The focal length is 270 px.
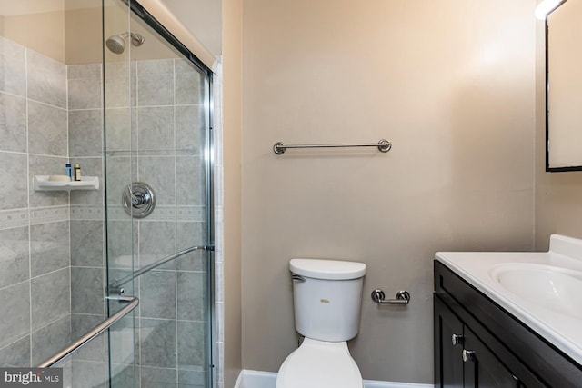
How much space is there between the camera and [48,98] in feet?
4.46

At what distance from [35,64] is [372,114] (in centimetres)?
169

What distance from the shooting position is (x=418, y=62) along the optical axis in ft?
4.71

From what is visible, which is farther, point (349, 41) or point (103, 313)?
point (349, 41)

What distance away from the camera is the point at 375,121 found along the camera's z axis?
1.47 meters

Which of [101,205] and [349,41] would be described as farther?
[349,41]

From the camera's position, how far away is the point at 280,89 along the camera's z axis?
1.54 m

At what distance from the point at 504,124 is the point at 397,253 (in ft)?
2.85

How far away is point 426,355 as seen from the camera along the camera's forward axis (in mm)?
1469

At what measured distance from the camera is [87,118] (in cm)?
134

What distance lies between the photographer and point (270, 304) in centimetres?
157

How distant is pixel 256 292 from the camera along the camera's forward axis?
1.58 m

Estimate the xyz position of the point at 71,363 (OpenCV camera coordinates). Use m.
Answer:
(-0.97, 0.75, 1.21)

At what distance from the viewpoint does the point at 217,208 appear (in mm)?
1295

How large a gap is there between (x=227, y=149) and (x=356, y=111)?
72 centimetres

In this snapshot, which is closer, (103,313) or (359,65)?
(103,313)

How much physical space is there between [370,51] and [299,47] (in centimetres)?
39

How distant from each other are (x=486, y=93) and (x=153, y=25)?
5.25 feet

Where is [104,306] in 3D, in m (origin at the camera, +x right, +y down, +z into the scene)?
(-0.75, 0.45, 1.09)

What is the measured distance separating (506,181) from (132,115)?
185 centimetres

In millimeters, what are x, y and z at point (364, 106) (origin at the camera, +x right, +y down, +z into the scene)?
(397, -473, 1475)
